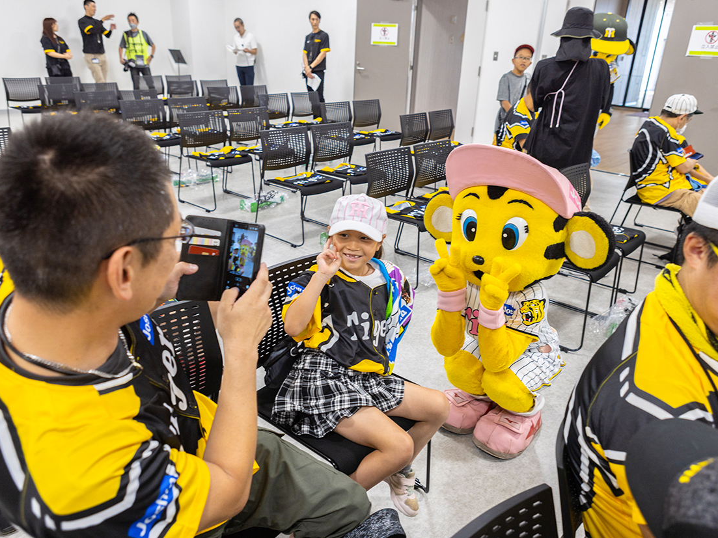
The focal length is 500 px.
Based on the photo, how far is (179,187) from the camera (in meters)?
5.71

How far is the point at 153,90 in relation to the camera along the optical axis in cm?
763

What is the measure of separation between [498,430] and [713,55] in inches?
250

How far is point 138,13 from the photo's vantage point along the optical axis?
37.0ft

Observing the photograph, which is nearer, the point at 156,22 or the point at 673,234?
the point at 673,234

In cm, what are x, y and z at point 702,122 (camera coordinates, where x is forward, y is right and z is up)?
(623, 437, 186)

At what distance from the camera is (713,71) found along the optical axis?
603 cm

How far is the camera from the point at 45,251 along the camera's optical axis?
0.68 m

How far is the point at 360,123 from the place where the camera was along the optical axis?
24.0 ft

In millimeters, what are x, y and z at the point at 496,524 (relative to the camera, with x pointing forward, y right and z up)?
(852, 237, -439)

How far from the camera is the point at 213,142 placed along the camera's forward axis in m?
5.52

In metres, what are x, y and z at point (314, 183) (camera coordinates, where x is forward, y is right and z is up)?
(4.39, -0.39, 0.75)

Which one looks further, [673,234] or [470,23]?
[470,23]

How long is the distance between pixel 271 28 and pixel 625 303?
10.0m

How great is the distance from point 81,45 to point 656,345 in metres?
12.9

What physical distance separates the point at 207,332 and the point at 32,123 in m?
0.95

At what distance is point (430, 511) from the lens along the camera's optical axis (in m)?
1.86

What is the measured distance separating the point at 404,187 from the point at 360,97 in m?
6.18

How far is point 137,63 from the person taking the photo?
418 inches

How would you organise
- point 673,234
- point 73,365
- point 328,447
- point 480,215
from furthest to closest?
point 673,234 → point 480,215 → point 328,447 → point 73,365

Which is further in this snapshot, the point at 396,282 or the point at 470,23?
the point at 470,23

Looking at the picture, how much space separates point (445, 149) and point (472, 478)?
10.6 feet

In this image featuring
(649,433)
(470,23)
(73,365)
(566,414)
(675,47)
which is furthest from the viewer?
(470,23)
